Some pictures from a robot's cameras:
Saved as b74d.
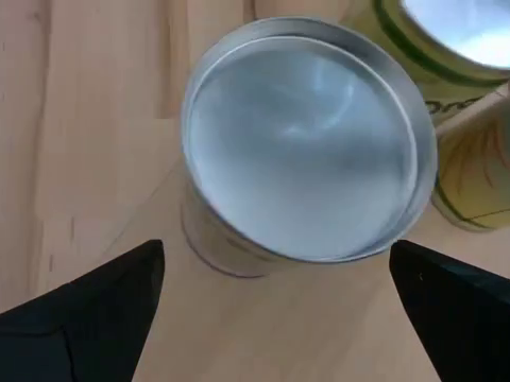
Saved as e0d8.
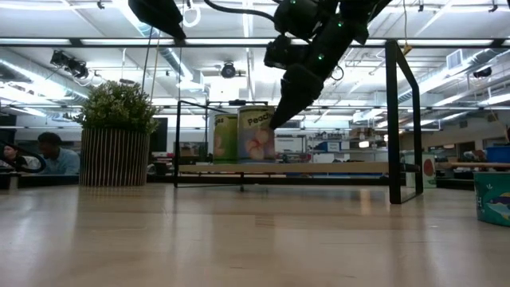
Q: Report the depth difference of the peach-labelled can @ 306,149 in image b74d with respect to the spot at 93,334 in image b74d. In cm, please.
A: 3.2
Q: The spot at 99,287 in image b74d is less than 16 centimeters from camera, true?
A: Yes.
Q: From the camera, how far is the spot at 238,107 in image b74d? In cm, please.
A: 9.6
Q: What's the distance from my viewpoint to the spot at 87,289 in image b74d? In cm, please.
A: 7.0
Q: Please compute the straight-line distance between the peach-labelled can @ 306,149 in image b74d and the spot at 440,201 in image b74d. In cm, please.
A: 13.8
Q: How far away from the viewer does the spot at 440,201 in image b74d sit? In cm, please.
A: 19.9
